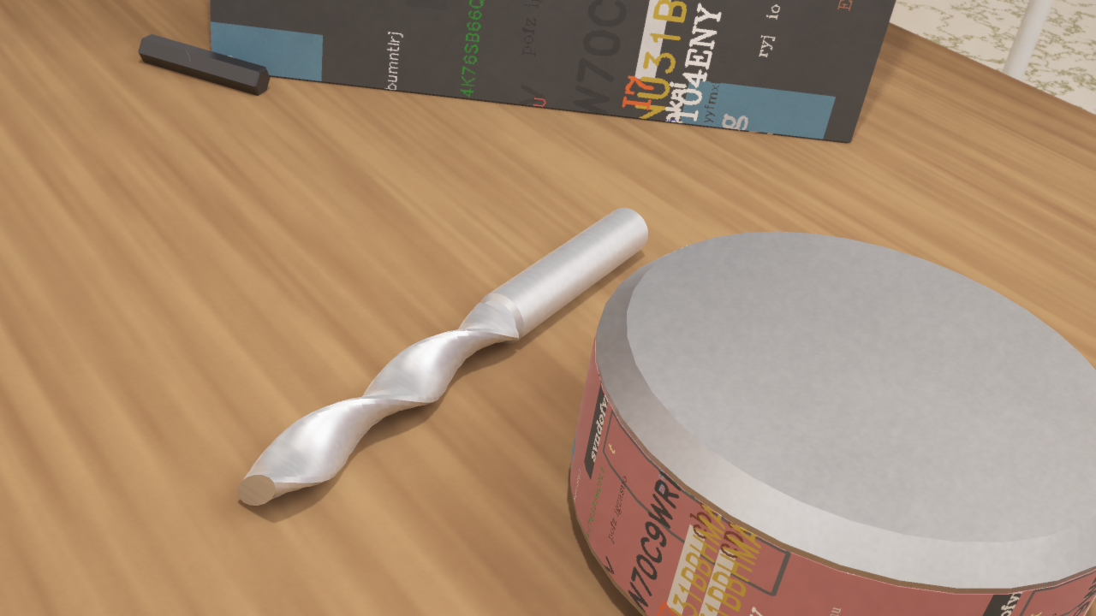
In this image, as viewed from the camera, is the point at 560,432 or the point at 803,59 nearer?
the point at 560,432

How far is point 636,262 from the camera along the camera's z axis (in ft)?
0.843

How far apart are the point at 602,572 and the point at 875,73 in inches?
10.39

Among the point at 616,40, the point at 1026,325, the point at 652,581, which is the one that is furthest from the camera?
the point at 616,40

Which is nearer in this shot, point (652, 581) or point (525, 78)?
point (652, 581)

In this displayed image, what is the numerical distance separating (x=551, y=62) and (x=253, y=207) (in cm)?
10.1

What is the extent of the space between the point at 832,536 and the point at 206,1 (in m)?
0.285

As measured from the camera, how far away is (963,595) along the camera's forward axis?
141 mm

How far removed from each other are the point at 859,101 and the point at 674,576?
20.5 centimetres

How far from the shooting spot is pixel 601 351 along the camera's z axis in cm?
17.1

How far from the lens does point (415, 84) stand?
0.315 metres

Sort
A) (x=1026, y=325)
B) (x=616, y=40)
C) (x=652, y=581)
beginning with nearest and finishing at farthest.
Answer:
(x=652, y=581) → (x=1026, y=325) → (x=616, y=40)

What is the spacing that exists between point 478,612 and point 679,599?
0.099 feet

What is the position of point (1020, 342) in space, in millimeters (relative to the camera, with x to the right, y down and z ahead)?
(77, 6, 183)

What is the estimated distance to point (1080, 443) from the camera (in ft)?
0.533

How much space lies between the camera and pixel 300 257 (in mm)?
239

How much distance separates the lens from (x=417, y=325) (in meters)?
0.224

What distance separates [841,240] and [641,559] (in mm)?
76

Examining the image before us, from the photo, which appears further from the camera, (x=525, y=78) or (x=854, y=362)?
(x=525, y=78)

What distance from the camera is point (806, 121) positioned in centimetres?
32.6

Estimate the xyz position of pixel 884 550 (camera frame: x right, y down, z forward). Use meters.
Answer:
(0.042, 0.030, 0.141)

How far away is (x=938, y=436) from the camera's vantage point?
15.9cm

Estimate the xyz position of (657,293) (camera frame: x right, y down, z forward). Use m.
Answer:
(0.018, -0.002, 0.180)
